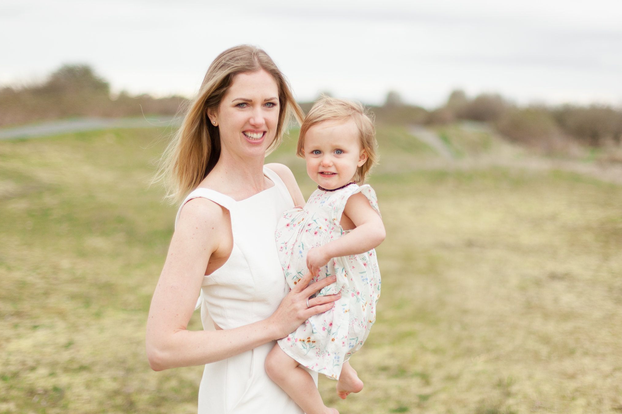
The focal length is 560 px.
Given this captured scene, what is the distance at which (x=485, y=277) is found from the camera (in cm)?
902

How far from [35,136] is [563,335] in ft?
46.2

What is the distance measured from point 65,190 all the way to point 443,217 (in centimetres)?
840

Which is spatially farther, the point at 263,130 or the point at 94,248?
the point at 94,248

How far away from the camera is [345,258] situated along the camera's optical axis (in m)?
2.28

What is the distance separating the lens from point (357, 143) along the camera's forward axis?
2.47m

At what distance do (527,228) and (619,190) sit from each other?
4370 mm

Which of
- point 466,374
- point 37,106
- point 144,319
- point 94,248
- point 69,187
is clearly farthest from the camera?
point 37,106

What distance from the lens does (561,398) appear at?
502 cm

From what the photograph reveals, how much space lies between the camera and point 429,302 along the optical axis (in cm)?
803

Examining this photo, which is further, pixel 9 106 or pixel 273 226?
pixel 9 106

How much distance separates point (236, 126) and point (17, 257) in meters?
7.54

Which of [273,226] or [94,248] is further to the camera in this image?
[94,248]

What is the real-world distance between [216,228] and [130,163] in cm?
1457

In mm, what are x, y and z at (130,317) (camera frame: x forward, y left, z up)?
(7129, 2296, -1406)

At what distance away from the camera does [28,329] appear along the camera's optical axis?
21.3 ft

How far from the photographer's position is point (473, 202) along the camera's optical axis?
14.2 m

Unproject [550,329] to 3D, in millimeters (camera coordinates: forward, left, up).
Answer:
(6858, -3015, -1546)

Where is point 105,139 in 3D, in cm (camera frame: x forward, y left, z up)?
(1689, 615, 202)

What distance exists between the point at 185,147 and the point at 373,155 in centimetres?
86

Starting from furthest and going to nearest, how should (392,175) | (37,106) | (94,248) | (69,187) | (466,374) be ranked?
(37,106), (392,175), (69,187), (94,248), (466,374)

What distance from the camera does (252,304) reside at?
7.22 feet

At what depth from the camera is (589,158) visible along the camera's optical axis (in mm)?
22363
